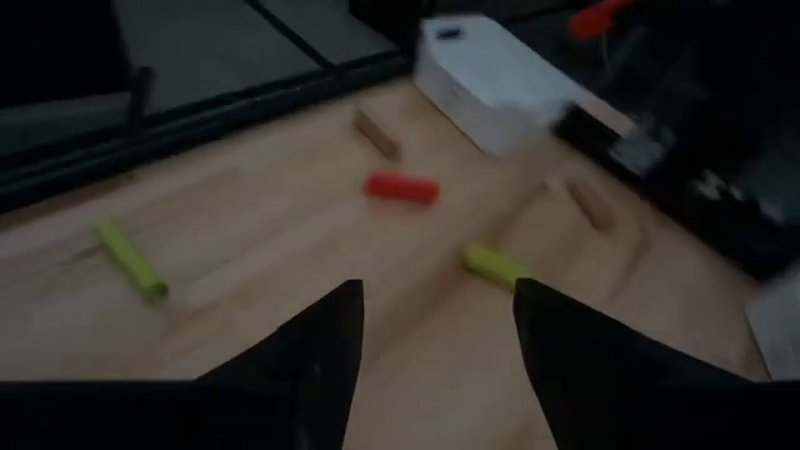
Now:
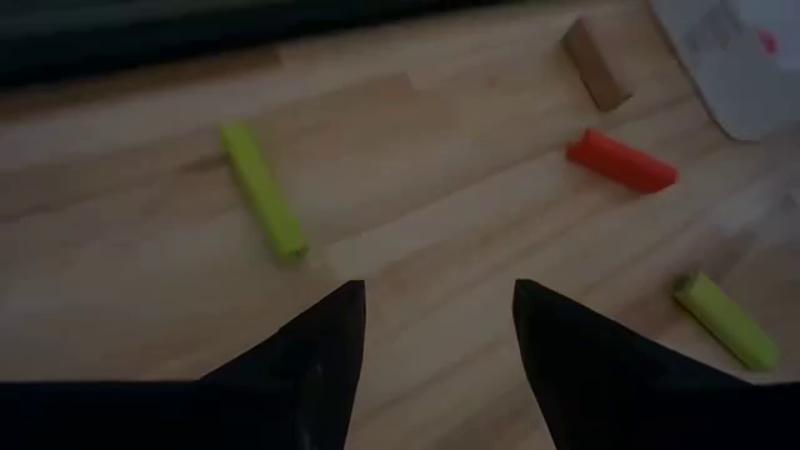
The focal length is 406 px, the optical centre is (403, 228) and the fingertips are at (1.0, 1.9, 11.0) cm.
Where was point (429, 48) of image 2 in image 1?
[254, 147]
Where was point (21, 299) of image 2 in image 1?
out of view
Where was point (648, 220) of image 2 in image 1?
[434, 220]
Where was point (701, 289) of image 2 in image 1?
[475, 254]
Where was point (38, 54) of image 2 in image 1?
out of view
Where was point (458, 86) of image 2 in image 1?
[278, 166]
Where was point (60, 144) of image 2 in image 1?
out of view
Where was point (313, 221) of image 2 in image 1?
[173, 273]
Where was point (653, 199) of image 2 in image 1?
[436, 206]
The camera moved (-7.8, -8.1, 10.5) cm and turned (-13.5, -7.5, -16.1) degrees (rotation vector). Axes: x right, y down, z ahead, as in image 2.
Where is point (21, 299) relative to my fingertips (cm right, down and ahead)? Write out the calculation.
In image 1: out of view, so can't triangulate
Depth ≈ 17.1 cm
Right of the camera ≈ -16.3 cm
Down from the camera ≈ 3.0 cm
From the fingertips = (right, down, depth) − fingertips = (-16.3, 3.0, 17.1) − (1.0, 1.9, 11.0) = (-17.3, 1.1, 6.1) cm
Would closing now pinch that exact spot? no
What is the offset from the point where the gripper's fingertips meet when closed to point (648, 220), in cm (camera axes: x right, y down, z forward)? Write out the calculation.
In image 1: (434, 220)
Lens distortion: small
Corrected for the turn = (434, 220) rotated by (13.5, 7.5, 16.1) degrees = (505, 139)
Disparity in x = 505 − 648 = -143 px
Pixels from centre = 505 − 403 = 102 px
Depth = (focal length × move right − pixels from centre × move ahead) ÷ disparity = (406 × (-7.8) − 102 × 10.5) ÷ (-143) = (-3166.8 − 1071) ÷ (-143) = -4237.8 ÷ (-143) = 29.6 cm
Right of the camera ≈ 18.0 cm
Down from the camera ≈ -0.6 cm
From the fingertips = (right, down, depth) − fingertips = (18.0, -0.6, 29.6) − (1.0, 1.9, 11.0) = (17.0, -2.5, 18.6) cm
Would closing now pinch that exact spot? no
